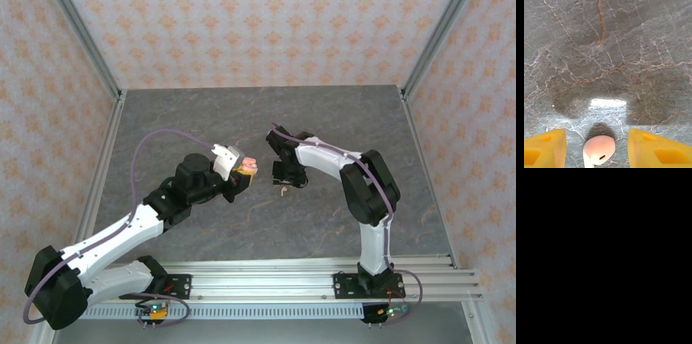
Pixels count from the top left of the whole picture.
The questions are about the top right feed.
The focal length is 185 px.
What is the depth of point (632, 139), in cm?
8.2
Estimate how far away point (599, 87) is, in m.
0.095
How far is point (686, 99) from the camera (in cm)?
9.3
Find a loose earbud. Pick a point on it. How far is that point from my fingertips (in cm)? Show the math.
Where the fingertips would meet: pixel (596, 136), depth ≈ 9.3 cm
Loose earbud: pixel (598, 148), depth ≈ 10.0 cm
Forward = object depth − fingertip depth = 10.0 − 9.3 = 0.7 cm
Right of the fingertips ≈ 0.1 cm
Down from the fingertips ≈ 0.9 cm
Straight-line distance = √(forward² + right² + down²) = √(0.7² + 0.1² + 0.9²) = 1.1 cm
